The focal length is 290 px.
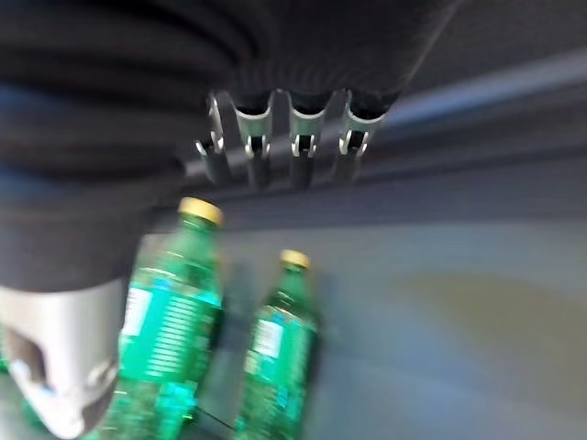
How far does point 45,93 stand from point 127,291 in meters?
0.089

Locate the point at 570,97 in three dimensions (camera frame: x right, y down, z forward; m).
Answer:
(0.207, -0.097, 0.204)

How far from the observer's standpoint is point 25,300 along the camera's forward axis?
9.8 cm

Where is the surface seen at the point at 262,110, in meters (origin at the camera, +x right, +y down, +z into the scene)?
(-0.007, -0.051, 0.120)

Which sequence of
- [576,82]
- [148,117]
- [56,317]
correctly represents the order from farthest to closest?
[576,82] → [56,317] → [148,117]

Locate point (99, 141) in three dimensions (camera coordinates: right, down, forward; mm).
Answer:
(-39, -20, 63)

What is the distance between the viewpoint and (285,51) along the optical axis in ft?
0.207

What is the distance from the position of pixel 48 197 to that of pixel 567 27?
0.306 m

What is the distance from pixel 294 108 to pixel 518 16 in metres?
0.207

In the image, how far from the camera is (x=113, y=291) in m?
0.111

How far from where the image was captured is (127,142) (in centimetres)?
6.7

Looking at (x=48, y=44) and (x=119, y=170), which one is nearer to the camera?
(x=48, y=44)

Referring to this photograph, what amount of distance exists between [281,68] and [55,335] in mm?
121

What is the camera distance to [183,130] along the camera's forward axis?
0.065 meters

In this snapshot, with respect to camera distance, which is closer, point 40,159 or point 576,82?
point 40,159

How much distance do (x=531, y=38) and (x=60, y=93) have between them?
0.946 ft

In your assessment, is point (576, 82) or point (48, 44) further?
point (576, 82)

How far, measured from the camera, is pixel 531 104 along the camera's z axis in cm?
21.7

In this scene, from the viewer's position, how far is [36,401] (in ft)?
0.418

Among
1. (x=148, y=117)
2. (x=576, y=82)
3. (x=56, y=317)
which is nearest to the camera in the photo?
(x=148, y=117)

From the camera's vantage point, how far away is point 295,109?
12.2cm

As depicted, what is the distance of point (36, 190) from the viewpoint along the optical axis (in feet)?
0.218

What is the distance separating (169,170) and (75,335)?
3.17 inches
